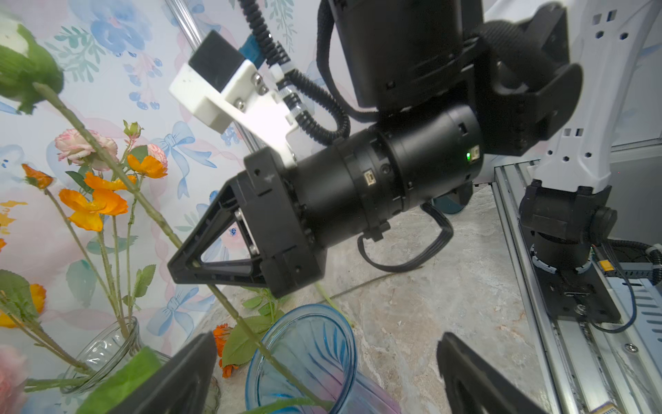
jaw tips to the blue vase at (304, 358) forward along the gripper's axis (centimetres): 8.3
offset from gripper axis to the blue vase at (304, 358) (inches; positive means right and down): [-0.8, 5.5]
